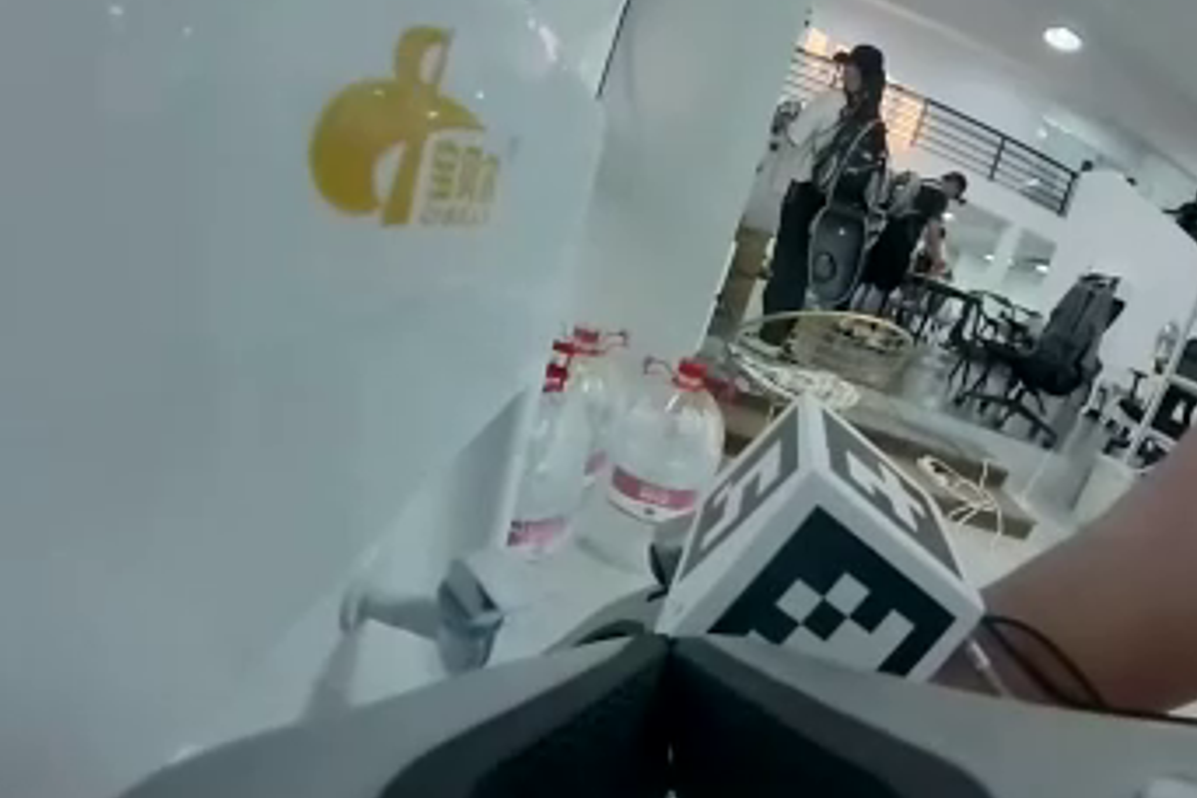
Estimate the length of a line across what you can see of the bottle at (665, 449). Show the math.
Real size ~ 52.0 cm
Edges: (612, 556), (703, 375)
Apparent size = sqrt((703 - 612)**2 + (556 - 375)**2) = 203 px
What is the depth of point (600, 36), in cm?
116.0
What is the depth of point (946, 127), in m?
5.06
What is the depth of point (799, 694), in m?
0.08
